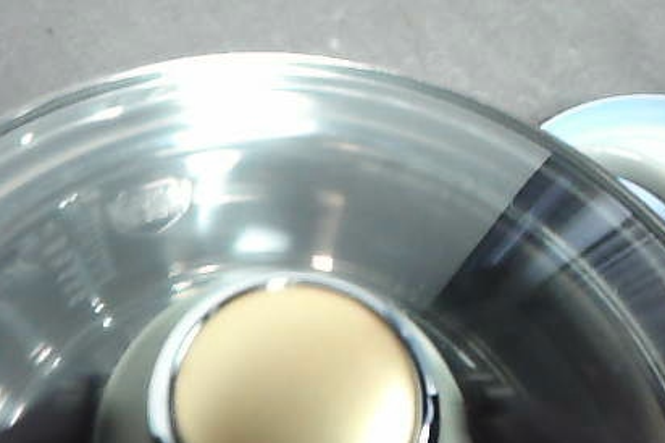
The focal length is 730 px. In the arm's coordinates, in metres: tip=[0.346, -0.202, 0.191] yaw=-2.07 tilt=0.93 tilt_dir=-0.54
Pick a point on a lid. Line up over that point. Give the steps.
Lid: at (165, 185)
Going straight down, the gripper lands at: (282, 394)
Error right in the picture ~ -0.034 m
Error up in the picture ~ 0.089 m
Picture right, in the arm's axes = (cos(yaw), sin(yaw)) = (cos(-2.07), sin(-2.07)) = (-0.479, -0.878)
Picture up, in the arm's axes = (-sin(yaw), cos(yaw)) = (0.878, -0.479)
Move = error right * picture right + error up * picture up = -0.034 * (-0.479, -0.878) + 0.089 * (0.878, -0.479) = (0.094, -0.013) m
Target = tip + move = (0.346, -0.202) + (0.094, -0.013) = (0.440, -0.215) m
Distance to move = sqrt(0.094**2 + (-0.013)**2) = 0.095 m
Lined up before moving (within 0.02 m)? 0.095 >= 0.02, so no
